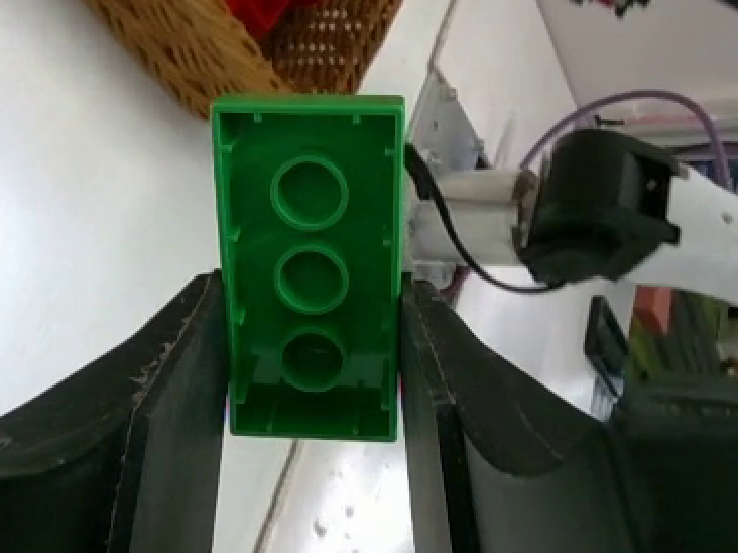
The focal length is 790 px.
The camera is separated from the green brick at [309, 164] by 13.5 centimeters.
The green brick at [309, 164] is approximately 3.1 centimeters in width.
